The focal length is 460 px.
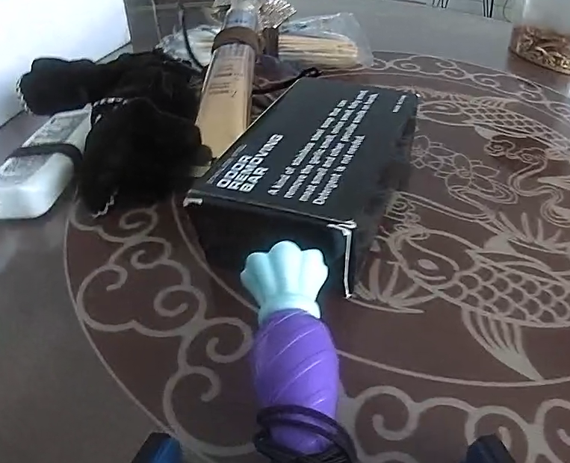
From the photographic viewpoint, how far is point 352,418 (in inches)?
4.80

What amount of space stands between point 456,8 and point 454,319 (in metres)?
2.662

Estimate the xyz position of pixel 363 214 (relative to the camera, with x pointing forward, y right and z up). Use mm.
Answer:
(139, 24, 5)

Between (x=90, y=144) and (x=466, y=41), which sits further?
(x=466, y=41)

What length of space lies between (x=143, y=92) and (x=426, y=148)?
146 mm

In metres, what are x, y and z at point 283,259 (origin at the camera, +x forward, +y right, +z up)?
(0.128, 0.000, -0.008)

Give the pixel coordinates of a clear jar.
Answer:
(563, 4)

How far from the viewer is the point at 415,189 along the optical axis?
0.201m

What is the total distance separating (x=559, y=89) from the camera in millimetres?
300

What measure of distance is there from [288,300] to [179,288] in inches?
2.30

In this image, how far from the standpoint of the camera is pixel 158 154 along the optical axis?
19.8 centimetres

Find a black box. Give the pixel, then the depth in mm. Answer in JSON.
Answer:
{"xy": [312, 165], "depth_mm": 156}

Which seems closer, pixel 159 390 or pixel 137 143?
pixel 159 390

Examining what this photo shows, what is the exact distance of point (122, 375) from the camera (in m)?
0.139

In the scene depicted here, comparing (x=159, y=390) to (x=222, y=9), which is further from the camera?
(x=222, y=9)

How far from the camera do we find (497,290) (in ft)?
0.505

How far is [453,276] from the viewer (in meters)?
0.160

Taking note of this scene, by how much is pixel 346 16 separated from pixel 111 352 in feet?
0.951

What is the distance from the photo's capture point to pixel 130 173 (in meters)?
0.195

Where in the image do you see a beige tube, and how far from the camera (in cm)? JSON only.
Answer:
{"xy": [225, 84], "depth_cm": 22.8}
